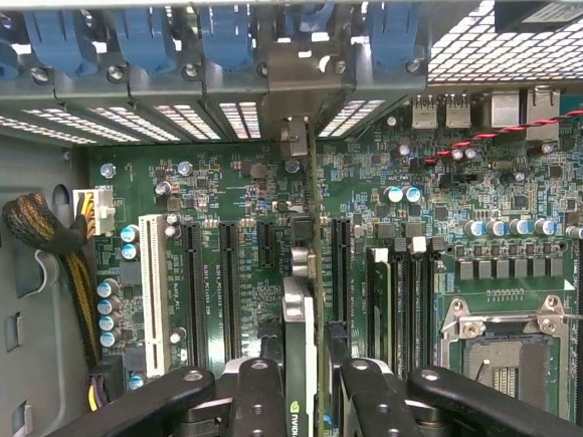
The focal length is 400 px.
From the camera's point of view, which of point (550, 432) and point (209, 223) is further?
point (209, 223)

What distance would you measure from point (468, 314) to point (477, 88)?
0.407ft

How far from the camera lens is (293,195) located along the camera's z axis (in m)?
0.22

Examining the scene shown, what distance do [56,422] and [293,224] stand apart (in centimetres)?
14.8

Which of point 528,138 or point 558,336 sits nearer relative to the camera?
point 528,138

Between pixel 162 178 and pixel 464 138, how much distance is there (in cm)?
16.8

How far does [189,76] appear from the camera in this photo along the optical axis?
0.346 ft

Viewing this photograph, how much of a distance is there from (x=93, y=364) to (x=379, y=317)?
0.515 feet

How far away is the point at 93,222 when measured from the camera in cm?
18.9

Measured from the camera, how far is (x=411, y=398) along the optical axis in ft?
0.32

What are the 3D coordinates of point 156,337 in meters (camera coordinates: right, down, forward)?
(-0.071, 0.063, 0.207)

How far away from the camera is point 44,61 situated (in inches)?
3.71

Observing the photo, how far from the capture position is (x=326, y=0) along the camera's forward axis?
2.66 inches

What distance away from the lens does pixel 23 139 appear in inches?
6.48

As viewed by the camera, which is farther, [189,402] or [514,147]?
[514,147]

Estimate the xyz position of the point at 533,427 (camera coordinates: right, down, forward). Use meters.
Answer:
(0.048, 0.042, 0.079)

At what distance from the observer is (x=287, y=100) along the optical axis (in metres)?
0.12

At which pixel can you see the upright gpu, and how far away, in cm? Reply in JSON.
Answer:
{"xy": [305, 320], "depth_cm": 14.4}
